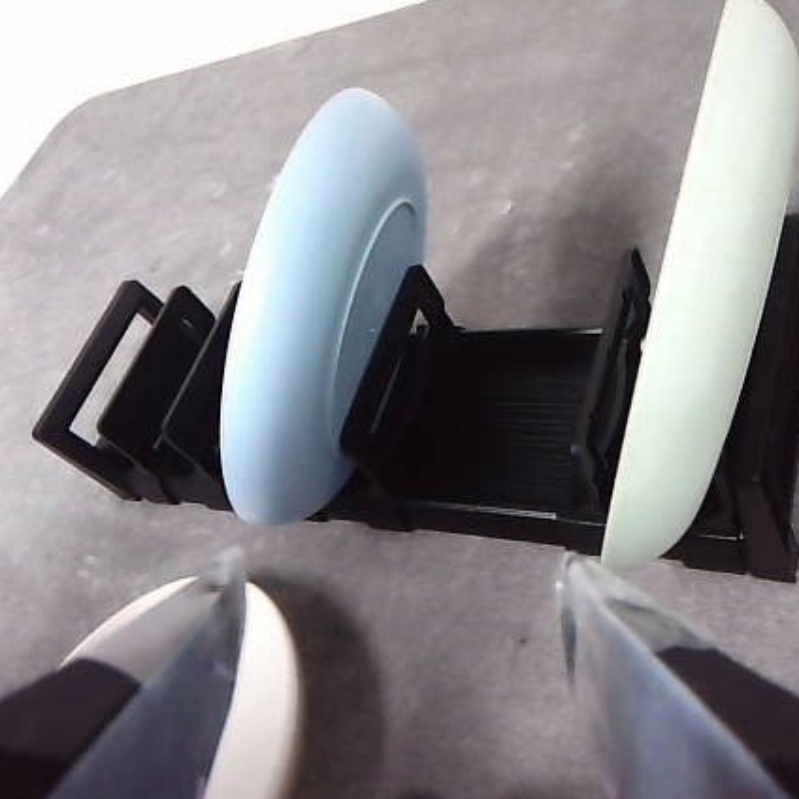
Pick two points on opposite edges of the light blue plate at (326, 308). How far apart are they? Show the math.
Physical size ≈ 18.1 cm
Edges: (250, 520), (385, 102)
Apparent size = sqrt((385 - 250)^2 + (520 - 102)^2) = 439 px
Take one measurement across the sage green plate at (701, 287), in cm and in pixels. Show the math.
Physical size ≈ 16.2 cm
Edges: (645, 560), (778, 16)
Apparent size = sqrt((778 - 645)^2 + (560 - 16)^2) = 560 px
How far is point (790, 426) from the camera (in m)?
0.327
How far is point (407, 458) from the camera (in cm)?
42.6
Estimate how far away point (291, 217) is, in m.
0.295
